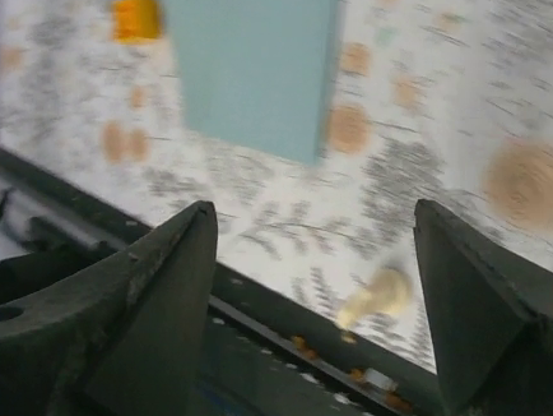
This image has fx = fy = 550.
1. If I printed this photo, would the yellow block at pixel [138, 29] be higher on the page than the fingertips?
Yes
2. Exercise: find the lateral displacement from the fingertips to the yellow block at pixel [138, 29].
Left: 0.133m
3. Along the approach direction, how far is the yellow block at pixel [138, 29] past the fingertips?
About 0.246m
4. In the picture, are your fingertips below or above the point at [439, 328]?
Above
